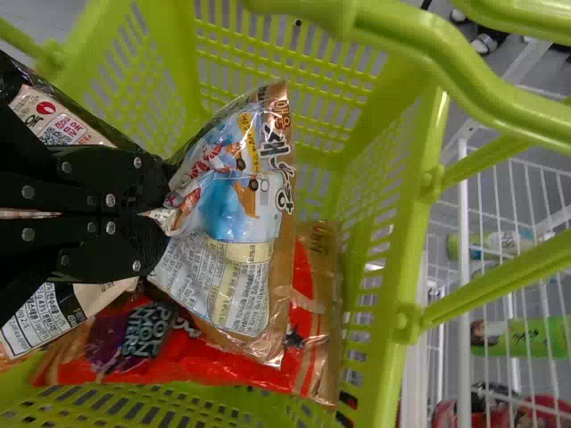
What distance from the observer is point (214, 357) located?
8.70 inches

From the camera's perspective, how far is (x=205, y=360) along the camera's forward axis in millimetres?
220

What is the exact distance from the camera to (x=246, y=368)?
0.217 meters

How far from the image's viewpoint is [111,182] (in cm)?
13.4

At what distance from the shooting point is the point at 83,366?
0.757 ft

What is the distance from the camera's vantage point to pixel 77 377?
227 millimetres

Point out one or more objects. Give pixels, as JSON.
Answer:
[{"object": "basket", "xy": [379, 267]}, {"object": "crumpled white-and-brown snack bag", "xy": [236, 209]}, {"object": "red-and-gold snack bag", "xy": [308, 308]}]

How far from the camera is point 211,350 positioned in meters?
0.224
